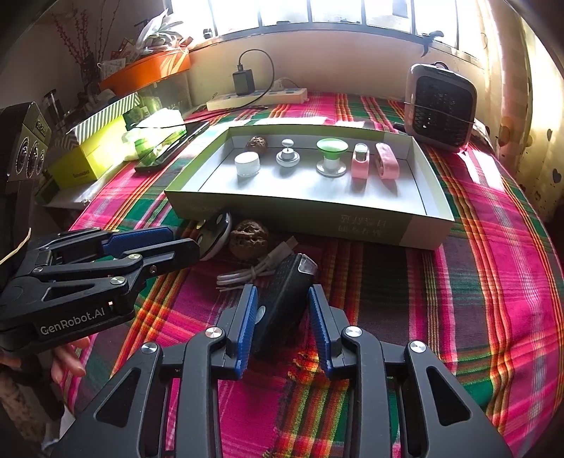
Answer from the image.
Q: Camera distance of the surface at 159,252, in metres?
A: around 0.116 m
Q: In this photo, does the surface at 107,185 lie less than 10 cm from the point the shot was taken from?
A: no
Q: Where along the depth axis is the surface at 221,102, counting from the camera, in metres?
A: around 0.464 m
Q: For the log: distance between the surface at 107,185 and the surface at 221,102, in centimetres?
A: around 34.4 cm
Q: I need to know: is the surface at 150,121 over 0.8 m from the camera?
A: no
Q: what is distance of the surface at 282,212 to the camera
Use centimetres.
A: around 15.9 cm
